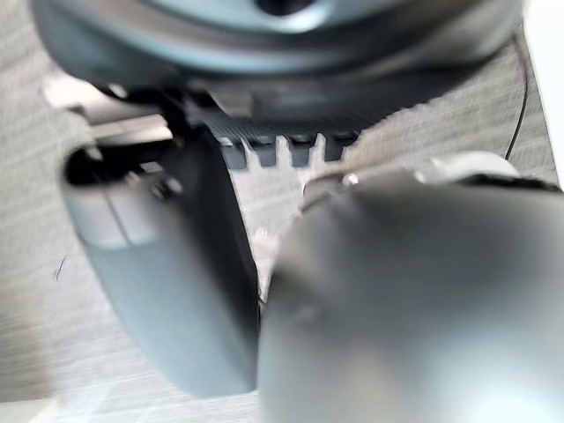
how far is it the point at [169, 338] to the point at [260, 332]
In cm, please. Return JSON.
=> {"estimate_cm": 2.7}
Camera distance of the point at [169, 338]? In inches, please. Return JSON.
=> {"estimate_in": 2.5}
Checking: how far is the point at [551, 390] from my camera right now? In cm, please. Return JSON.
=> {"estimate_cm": 6.1}
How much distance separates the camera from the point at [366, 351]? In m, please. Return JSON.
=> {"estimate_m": 0.072}
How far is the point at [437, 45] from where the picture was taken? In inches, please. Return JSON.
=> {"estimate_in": 1.8}
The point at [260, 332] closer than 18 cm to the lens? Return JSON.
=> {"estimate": true}
